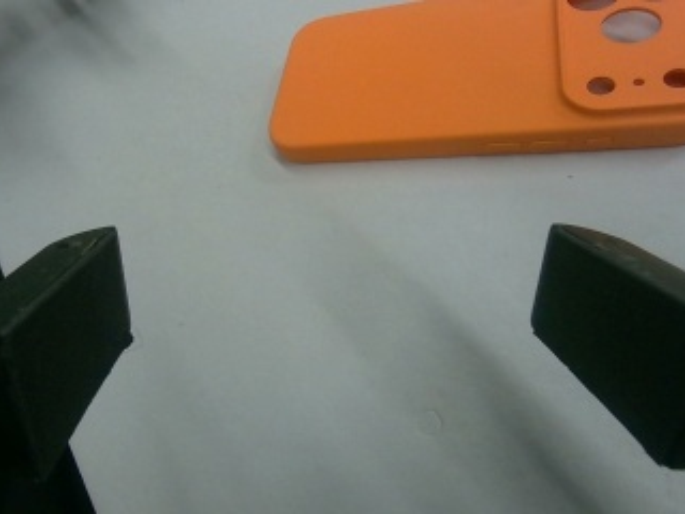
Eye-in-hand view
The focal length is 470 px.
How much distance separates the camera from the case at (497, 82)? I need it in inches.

Maybe 6.7 in.

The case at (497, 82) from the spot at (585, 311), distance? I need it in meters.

Somewhere around 0.111 m.

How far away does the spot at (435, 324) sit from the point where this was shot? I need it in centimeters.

Maybe 14.7 cm.

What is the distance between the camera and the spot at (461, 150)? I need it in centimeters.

The camera is 16.9 cm from the spot at (461, 150).

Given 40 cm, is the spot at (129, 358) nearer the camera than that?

yes

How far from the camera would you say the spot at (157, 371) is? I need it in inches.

The depth is 6.4 in.

